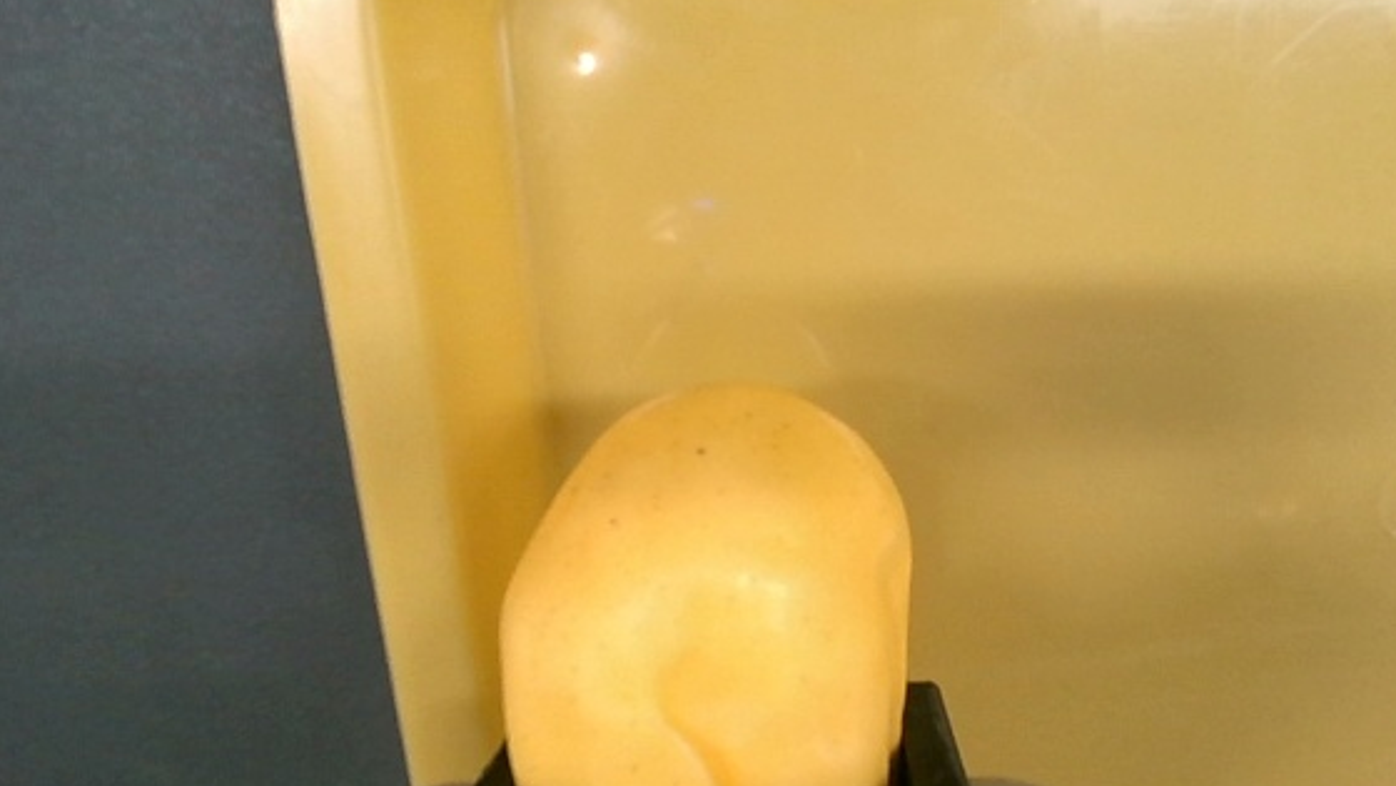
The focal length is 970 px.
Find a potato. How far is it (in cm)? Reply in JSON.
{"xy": [706, 622], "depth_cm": 11.2}
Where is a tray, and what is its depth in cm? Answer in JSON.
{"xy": [1128, 150], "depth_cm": 17.4}
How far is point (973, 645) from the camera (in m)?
0.195
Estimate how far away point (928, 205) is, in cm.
17.3
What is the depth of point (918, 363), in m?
0.180
